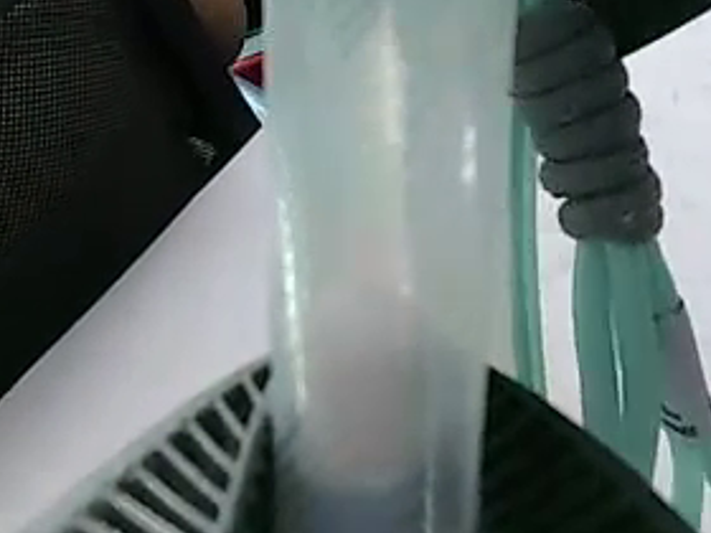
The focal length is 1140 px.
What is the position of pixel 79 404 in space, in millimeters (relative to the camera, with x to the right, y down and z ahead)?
(-136, 68, 585)

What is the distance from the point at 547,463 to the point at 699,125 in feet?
1.257

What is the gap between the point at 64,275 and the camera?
0.759 metres

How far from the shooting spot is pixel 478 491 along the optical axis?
112 millimetres

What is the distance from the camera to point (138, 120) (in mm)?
763

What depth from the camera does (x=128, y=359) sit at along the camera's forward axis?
1.937 ft

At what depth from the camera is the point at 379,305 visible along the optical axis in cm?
10.8

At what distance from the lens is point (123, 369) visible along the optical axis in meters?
0.586

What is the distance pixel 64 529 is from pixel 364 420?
0.029m

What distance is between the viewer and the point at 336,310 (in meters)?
0.110

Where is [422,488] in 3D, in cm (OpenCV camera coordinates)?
(0.6, 2.1, 11.2)

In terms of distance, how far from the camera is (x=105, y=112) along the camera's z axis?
2.417 ft

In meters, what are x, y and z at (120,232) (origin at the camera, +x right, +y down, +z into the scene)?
(-0.158, -0.023, 0.778)

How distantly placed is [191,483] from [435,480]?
0.023 m

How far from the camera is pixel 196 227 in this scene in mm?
643
